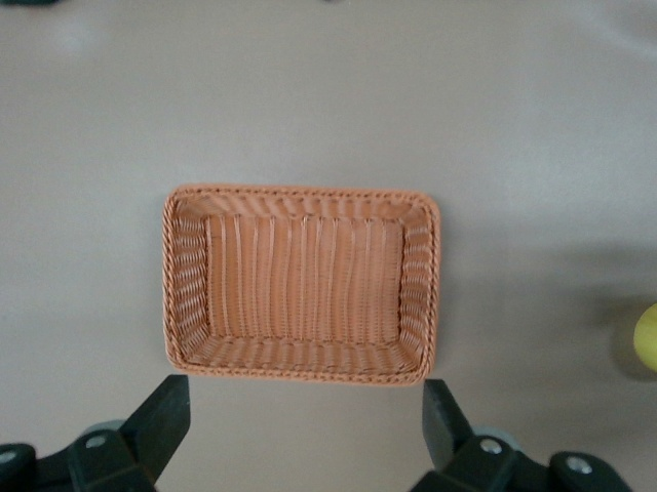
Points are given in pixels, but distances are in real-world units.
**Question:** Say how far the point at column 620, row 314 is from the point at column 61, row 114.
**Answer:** 82.6 cm.

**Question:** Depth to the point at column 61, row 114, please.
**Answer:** 54.8 cm.

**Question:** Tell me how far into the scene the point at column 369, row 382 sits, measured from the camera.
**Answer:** 50.7 cm.

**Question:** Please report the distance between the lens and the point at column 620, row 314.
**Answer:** 54.8 cm.

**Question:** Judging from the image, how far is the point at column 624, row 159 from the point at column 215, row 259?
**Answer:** 57.5 cm.

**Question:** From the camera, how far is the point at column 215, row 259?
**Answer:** 55.8 cm.

